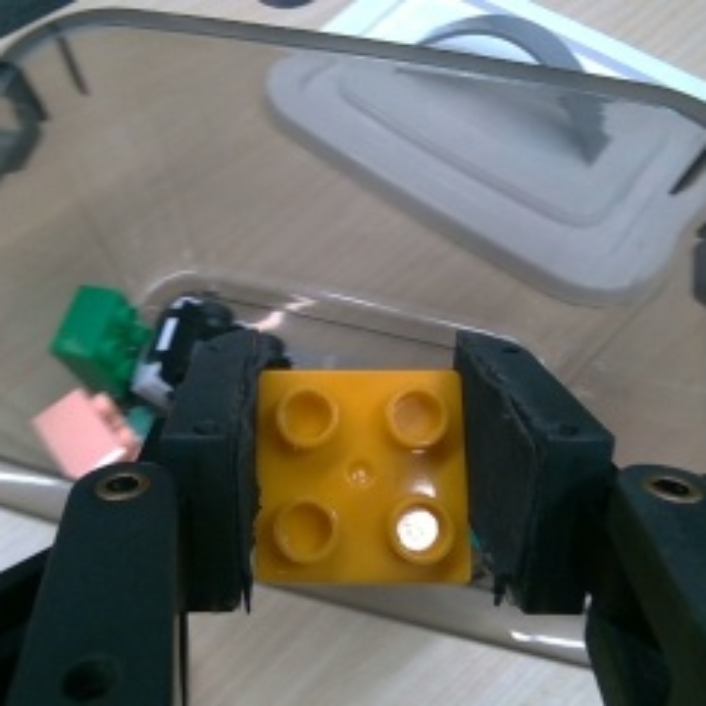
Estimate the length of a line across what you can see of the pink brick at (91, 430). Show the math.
Real size ≈ 2.4 cm
Endpoints: (54, 455), (118, 413)
Apparent size = √((118 - 54)² + (455 - 413)²) = 77 px
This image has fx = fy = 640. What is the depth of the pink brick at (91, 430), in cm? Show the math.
Depth = focal length · real size / apparent size = 640 · 2.4 / 77 = 19.9 cm
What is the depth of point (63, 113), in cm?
22.8
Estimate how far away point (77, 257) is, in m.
0.262
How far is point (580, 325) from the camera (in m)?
0.299
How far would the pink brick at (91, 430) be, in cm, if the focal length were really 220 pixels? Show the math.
Depth = focal length · real size / apparent size = 220 · 2.4 / 77 = 6.9 cm
